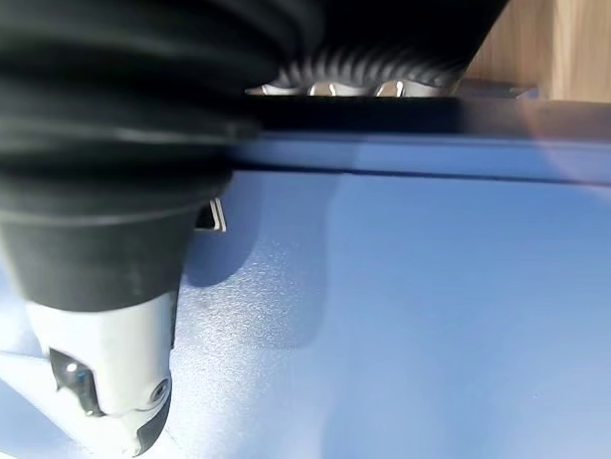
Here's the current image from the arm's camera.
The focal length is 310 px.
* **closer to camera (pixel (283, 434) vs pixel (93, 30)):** pixel (93, 30)
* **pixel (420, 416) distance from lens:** 6 inches
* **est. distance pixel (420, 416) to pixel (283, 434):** 4 inches
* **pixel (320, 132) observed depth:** 3 inches
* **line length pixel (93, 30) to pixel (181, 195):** 1 inch
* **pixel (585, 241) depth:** 4 inches
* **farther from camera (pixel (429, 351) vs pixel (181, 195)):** pixel (429, 351)
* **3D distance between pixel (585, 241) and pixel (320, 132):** 3 inches
